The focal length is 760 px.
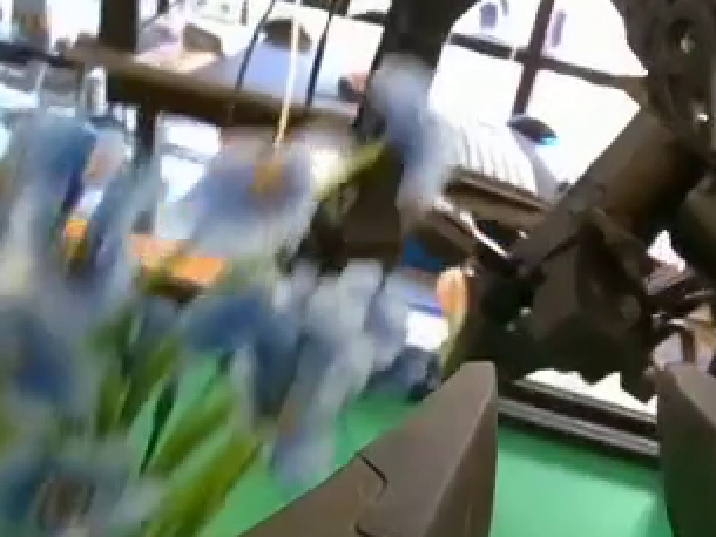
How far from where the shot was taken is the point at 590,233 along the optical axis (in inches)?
14.86

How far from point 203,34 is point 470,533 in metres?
1.252

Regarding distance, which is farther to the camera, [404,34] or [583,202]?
[404,34]

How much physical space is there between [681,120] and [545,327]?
124 mm

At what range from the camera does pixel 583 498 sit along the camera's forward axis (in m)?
0.592

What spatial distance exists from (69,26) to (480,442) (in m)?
2.259

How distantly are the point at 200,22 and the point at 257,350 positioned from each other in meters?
1.194

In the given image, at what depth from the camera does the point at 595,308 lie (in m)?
0.360

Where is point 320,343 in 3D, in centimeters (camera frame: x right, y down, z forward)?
(-1.0, 2.2, 22.9)

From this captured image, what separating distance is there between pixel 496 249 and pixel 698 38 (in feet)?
0.474

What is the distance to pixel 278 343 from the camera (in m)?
0.231

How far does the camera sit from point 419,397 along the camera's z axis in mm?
682

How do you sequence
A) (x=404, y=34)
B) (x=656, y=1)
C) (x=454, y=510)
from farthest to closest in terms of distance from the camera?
(x=404, y=34)
(x=656, y=1)
(x=454, y=510)

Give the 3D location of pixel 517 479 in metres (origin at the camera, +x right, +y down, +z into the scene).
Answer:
(0.130, 0.172, 0.602)

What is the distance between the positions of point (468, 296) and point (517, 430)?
0.977 ft

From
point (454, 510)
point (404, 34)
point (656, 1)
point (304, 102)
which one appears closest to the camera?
point (454, 510)

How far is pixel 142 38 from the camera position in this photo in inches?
44.29

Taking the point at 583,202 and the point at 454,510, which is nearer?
the point at 454,510

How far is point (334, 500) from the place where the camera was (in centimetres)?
6.8

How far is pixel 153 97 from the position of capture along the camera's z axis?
3.390 ft

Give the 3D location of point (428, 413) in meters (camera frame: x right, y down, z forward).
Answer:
(0.008, 0.017, 0.087)

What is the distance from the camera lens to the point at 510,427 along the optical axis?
668 millimetres
